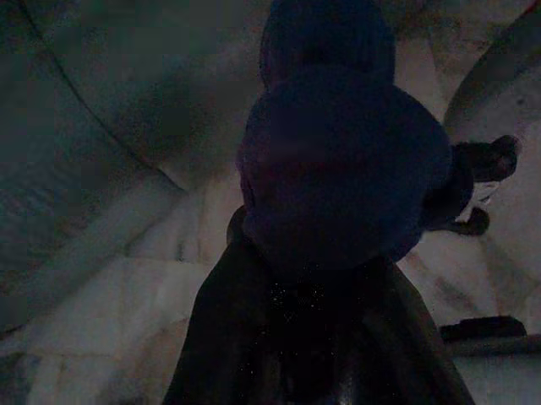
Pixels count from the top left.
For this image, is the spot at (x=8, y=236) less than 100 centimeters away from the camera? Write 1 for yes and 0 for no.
1
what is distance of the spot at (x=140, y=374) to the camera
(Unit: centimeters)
about 75.7 centimeters
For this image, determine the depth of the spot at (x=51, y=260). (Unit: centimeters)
about 60.0 centimeters
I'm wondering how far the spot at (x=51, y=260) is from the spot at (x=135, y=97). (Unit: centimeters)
about 33.1 centimeters
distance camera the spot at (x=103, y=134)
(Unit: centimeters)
about 50.2 centimeters
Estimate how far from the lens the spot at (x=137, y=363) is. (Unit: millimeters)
about 768 millimeters
